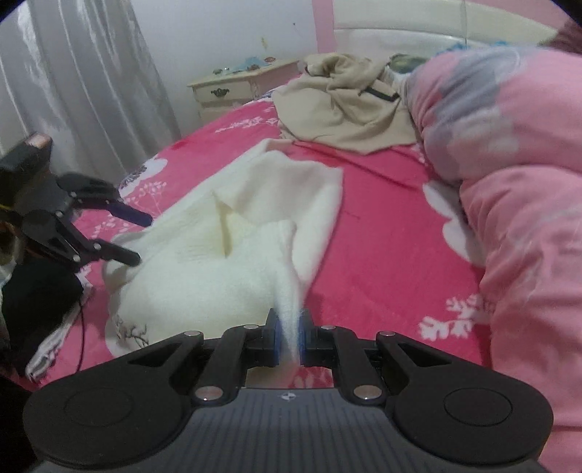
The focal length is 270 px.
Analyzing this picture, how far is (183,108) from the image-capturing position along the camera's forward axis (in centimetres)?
149.7

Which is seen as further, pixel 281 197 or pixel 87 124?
pixel 87 124

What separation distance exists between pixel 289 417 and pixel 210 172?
0.571 metres

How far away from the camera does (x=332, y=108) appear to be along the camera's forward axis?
584 millimetres

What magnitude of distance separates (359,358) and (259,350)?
0.109 ft

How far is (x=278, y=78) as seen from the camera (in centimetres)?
124.9

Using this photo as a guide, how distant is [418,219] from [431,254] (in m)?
0.069

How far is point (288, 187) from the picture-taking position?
1.151 ft

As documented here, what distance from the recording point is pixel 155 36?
1.098 metres

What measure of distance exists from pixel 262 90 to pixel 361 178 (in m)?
1.044

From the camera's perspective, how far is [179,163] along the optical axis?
0.629 m

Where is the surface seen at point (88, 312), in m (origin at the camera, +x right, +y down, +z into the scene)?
(-0.323, 0.109, 0.342)

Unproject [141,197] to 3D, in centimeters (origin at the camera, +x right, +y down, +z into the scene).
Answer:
(-33.3, -10.7, 54.7)

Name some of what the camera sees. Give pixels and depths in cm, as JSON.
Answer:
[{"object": "bedside cabinet", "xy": [236, 87], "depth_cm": 122.4}]

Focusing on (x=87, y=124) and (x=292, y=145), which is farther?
(x=87, y=124)

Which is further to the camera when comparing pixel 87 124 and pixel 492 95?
pixel 87 124

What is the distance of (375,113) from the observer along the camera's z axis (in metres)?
0.545

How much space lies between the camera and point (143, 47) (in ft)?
3.532
